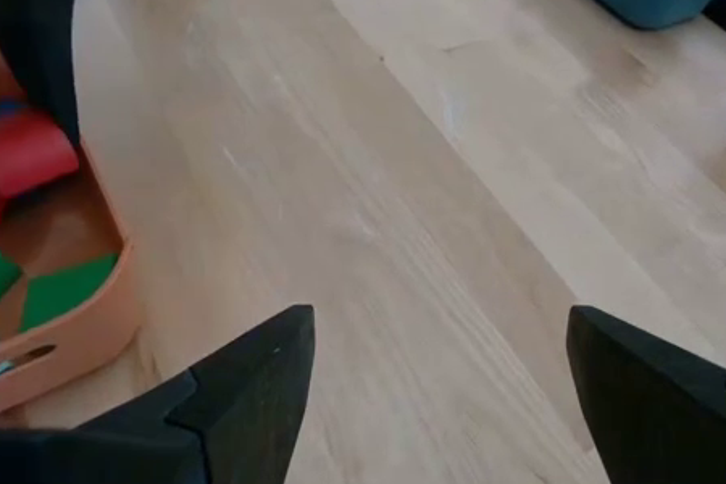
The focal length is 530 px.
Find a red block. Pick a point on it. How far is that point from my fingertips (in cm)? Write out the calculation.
Where the fingertips would meet: pixel (445, 321), depth ≈ 10.9 cm
Red block: pixel (21, 144), depth ≈ 19.5 cm
Forward = object depth - fingertip depth = 19.5 - 10.9 = 8.6 cm
Right of the fingertips ≈ -15.1 cm
Down from the fingertips ≈ -5.1 cm
Straight-line distance = √(forward² + right² + down²) = √(8.6² + (-15.1)² + (-5.1)²) = 18.1 cm
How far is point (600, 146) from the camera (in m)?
0.330
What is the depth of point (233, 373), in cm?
7.4
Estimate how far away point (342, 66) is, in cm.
33.8
